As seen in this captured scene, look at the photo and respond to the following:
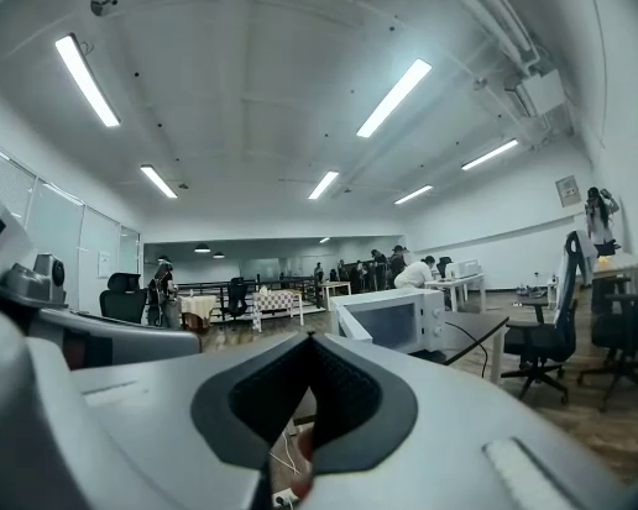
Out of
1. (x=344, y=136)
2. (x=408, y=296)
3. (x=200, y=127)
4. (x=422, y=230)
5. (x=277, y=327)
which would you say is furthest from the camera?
(x=422, y=230)

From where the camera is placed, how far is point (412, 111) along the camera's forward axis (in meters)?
2.416

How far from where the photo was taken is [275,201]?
525.9cm

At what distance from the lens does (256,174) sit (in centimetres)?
435.2

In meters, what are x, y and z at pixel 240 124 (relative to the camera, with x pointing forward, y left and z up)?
(2.700, 1.372, 2.292)

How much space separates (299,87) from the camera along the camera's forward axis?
2134 millimetres

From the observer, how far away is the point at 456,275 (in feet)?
8.276

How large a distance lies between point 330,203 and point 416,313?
5465mm

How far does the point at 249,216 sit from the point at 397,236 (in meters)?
4.895

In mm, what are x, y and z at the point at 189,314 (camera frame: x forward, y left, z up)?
(3623, 2881, -1369)

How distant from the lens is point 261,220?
5.100 m

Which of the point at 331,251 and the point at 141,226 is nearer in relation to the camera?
the point at 141,226

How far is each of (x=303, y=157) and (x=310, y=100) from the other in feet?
4.984

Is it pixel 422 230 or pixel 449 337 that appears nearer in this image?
pixel 449 337

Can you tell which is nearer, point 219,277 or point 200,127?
point 200,127

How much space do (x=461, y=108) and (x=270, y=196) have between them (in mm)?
4964

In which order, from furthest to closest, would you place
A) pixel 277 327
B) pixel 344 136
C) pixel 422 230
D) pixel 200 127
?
pixel 422 230 → pixel 277 327 → pixel 344 136 → pixel 200 127

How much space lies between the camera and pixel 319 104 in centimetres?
248.6

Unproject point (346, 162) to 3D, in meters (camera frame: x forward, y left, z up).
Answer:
(4.198, -0.684, 2.234)

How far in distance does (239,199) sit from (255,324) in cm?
340.5

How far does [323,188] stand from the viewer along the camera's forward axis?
373.9 centimetres

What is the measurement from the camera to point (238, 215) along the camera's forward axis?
4.890 metres

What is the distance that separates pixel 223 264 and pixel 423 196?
7256 millimetres
